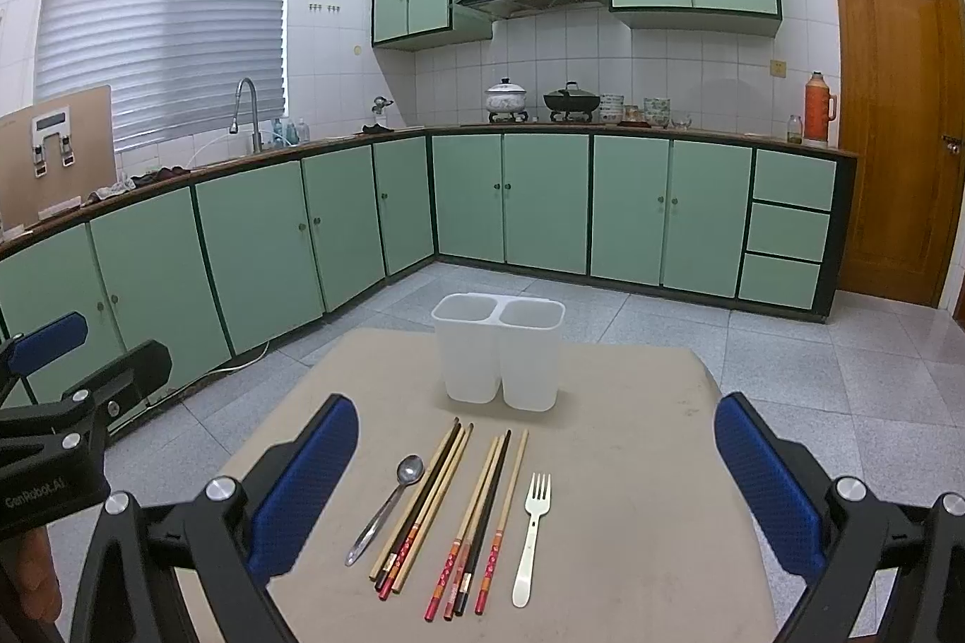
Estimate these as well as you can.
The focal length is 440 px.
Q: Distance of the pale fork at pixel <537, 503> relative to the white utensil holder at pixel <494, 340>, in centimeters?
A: 18.7 cm
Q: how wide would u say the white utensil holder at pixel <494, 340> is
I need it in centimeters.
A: 14.2 cm
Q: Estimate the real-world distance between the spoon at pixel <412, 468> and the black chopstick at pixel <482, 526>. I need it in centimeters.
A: 10.8 cm
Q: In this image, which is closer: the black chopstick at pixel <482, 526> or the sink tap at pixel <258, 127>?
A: The black chopstick
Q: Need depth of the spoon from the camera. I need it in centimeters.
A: 41.6 cm
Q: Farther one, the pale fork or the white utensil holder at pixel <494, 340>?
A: The white utensil holder
